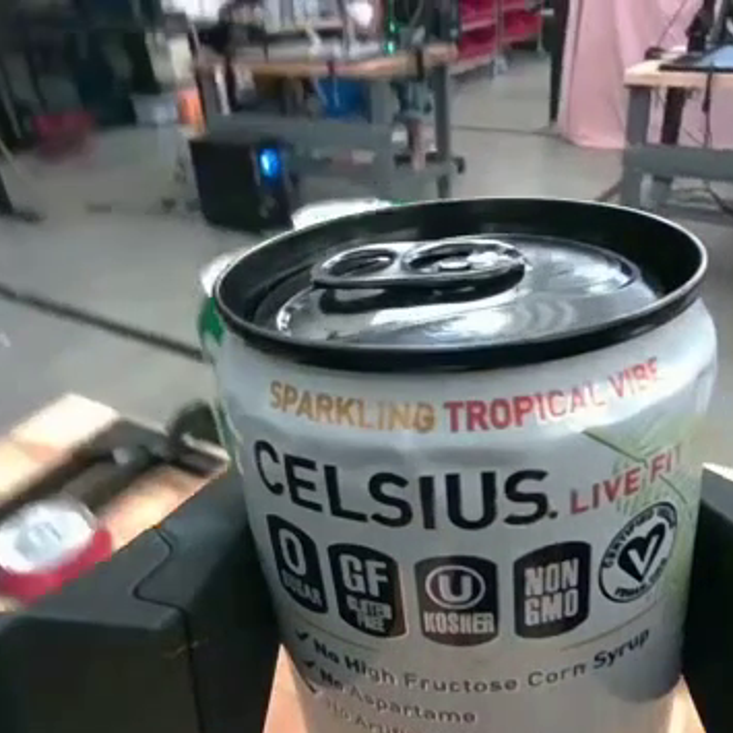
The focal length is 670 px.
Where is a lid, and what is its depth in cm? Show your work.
Location: (482, 281)
Endpoints: (217, 297), (702, 271)
Span in the image = sqrt((702 - 217)**2 + (297 - 271)**2) = 486 px
Physical span ~ 5.2 cm
Distance from the camera = focal length * physical span / span in the image = 670 * 5.2 / 486 = 7.2 cm
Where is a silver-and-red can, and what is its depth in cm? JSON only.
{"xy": [50, 539], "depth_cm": 38.9}
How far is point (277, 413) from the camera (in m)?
0.064
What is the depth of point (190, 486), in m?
0.604
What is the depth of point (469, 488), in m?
0.060
